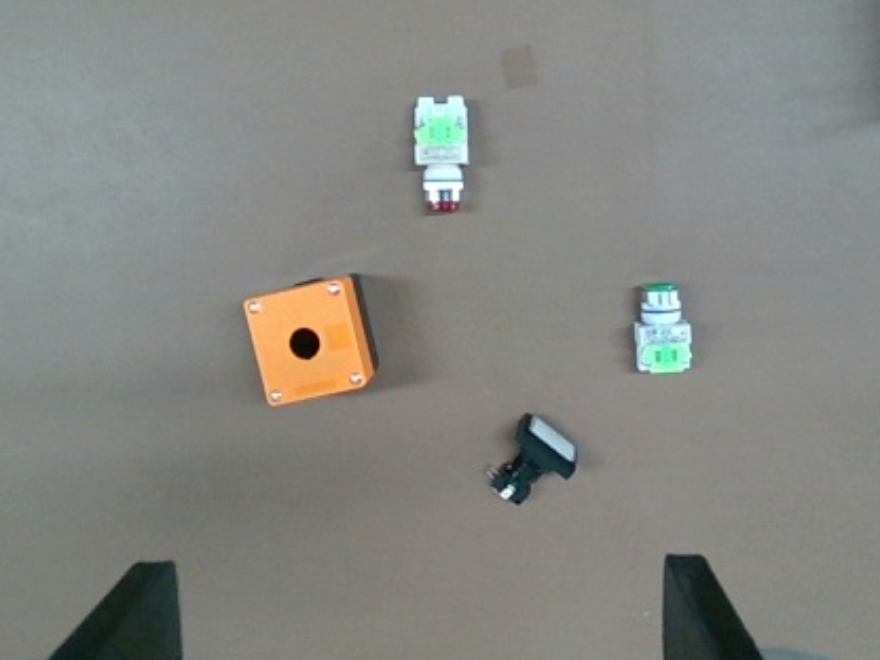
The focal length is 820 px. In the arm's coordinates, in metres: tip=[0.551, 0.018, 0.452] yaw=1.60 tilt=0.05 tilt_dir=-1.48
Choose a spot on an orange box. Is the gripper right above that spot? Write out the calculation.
Orange box: at (309, 341)
Where the gripper would land: (494, 293)
Error right in the image ≈ -0.128 m
Error up in the image ≈ -0.025 m
Image right, in the arm's axes = (cos(yaw), sin(yaw)) = (cos(1.60), sin(1.60)) = (-0.029, 1.000)
Image up, in the arm's axes = (-sin(yaw), cos(yaw)) = (-1.000, -0.029)
Move = error right × image right + error up × image up = -0.128 × (-0.029, 1.000) + (-0.025) × (-1.000, -0.029) = (0.029, -0.127) m
New position = tip + move = (0.551, 0.018) + (0.029, -0.127) = (0.580, -0.109) m
Length of the move = √(0.029² + (-0.127)²) = 0.130 m
Lined up (within 0.02 m)? 0.130 ≥ 0.02, so no
